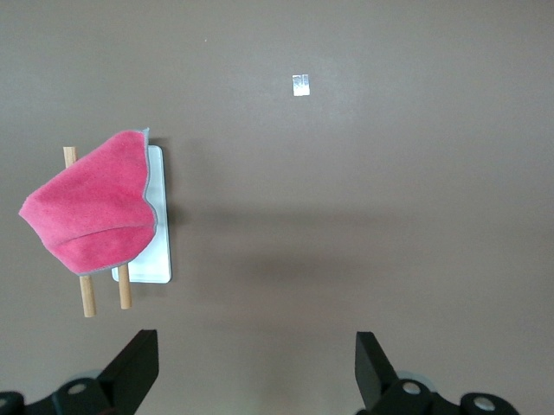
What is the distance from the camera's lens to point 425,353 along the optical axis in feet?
1.935

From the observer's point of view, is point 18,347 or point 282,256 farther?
point 18,347

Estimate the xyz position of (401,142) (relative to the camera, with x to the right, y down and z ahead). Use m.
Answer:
(0.189, -0.108, 0.522)

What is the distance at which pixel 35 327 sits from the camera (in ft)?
2.100

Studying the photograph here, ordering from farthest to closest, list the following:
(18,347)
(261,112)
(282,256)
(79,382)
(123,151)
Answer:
1. (18,347)
2. (282,256)
3. (261,112)
4. (123,151)
5. (79,382)

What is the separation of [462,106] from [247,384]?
606mm

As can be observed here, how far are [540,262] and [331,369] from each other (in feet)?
1.297

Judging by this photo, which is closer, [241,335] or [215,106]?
[215,106]

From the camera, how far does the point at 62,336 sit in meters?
0.640

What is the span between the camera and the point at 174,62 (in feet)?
1.716

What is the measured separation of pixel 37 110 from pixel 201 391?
1.905 ft

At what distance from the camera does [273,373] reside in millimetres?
620

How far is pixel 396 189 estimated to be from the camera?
1.762 feet

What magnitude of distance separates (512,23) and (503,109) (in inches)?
4.63

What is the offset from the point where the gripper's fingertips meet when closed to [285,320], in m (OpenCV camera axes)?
(0.020, 0.132, 0.433)

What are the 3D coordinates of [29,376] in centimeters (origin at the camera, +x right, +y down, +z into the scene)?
(-49.7, 33.0, 66.3)

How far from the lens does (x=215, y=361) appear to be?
62.5cm

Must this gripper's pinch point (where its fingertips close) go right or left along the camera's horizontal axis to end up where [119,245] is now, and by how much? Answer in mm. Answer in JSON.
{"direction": "left", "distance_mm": 215}

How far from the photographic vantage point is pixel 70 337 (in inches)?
25.16

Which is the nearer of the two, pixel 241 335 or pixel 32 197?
pixel 32 197

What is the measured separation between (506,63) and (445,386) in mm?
546

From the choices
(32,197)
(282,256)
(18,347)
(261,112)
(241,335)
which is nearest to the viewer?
(32,197)

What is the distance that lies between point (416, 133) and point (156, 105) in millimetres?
415

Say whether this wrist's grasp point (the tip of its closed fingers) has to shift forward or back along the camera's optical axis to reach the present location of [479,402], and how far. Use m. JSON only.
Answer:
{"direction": "back", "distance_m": 0.069}

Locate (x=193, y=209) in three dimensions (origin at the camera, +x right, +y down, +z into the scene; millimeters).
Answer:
(-146, -3, 569)

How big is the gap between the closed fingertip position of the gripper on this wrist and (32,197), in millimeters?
377

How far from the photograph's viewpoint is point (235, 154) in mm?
545
